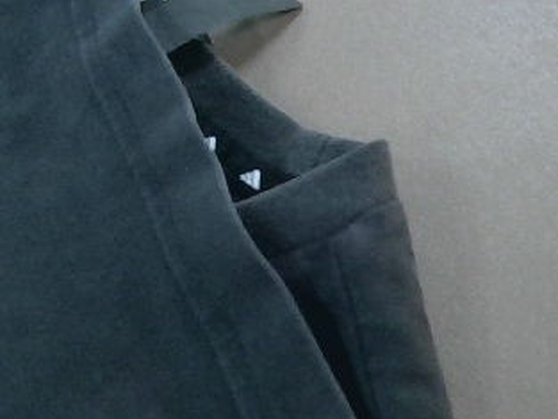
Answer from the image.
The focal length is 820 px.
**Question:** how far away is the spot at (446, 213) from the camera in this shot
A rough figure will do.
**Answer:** approx. 19 centimetres

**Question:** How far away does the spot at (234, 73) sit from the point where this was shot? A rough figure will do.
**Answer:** approx. 22 centimetres

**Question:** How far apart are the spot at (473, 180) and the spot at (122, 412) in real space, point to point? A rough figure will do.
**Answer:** approx. 10 centimetres

